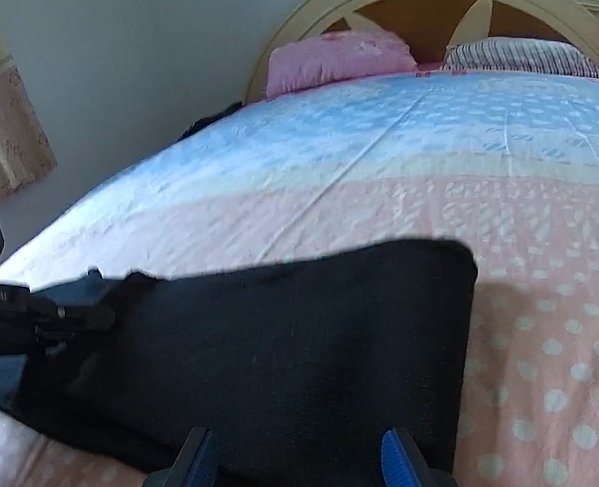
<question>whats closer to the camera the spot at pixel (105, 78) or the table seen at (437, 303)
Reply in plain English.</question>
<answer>I'd need a view that shows the table, and this one doesn't.</answer>
<question>How far from the camera would you say the spot at pixel (245, 1) is? Reply in plain English.</question>
<answer>About 1.80 meters from the camera.</answer>
<question>what is distance between the spot at pixel (350, 287) and the spot at pixel (114, 44)
Reply in plain English.</question>
<answer>That's roughly 2.23 meters.</answer>
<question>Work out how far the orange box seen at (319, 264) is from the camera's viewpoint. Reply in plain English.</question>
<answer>I can't find the orange box in this picture.</answer>
